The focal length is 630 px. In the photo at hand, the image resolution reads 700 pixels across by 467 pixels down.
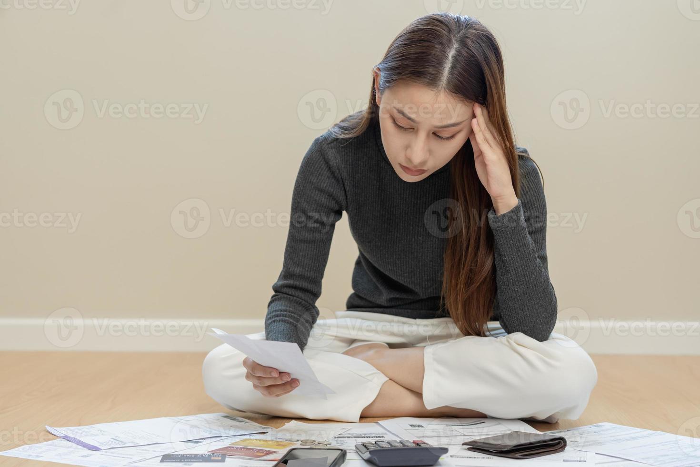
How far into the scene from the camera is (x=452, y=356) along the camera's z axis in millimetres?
1127

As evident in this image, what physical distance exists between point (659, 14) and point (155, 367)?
5.92 feet

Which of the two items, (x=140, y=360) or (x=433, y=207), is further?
(x=140, y=360)

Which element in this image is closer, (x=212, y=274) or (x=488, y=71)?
(x=488, y=71)

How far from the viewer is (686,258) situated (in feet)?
6.41

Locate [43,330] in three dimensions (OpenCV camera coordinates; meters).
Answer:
(-0.97, 0.31, 2.01)

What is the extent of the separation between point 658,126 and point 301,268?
132 centimetres

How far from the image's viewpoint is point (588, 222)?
1964mm

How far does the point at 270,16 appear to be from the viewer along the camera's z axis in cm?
196

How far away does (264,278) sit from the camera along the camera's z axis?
2.01m

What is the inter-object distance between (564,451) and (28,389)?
1.17 meters

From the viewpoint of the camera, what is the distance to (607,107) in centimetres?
194

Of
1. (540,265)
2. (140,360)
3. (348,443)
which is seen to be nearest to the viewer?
(348,443)

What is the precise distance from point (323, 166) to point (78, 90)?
110 centimetres

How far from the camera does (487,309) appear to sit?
4.02 feet

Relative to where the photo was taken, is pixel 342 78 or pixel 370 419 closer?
pixel 370 419

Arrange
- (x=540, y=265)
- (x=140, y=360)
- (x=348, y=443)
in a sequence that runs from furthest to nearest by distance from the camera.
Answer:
(x=140, y=360) > (x=540, y=265) > (x=348, y=443)

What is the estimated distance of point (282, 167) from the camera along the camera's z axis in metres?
1.98

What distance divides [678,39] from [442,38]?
3.96 feet

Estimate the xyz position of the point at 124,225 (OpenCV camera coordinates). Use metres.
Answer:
(-0.71, -0.03, 2.01)

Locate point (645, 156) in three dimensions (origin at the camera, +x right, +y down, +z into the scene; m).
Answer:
(0.91, -0.24, 1.95)

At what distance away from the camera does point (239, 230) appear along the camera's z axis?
2.00 m

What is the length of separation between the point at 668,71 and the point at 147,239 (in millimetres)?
1686
